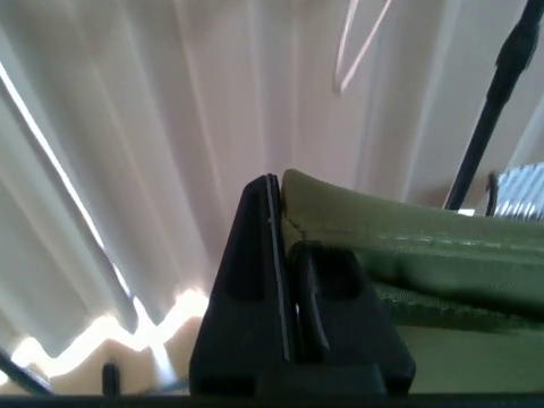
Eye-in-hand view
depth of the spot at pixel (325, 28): 25 inches
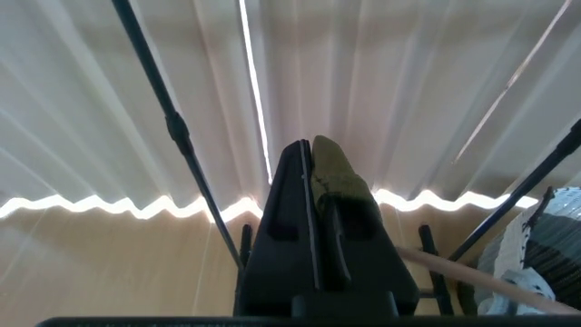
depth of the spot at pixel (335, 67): 29 inches
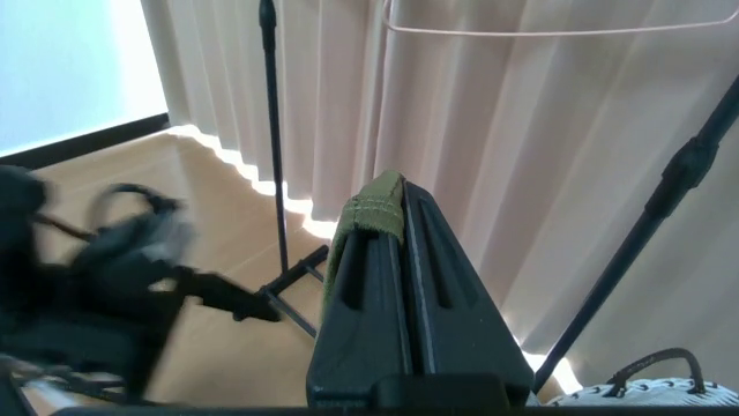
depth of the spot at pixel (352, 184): 46 inches
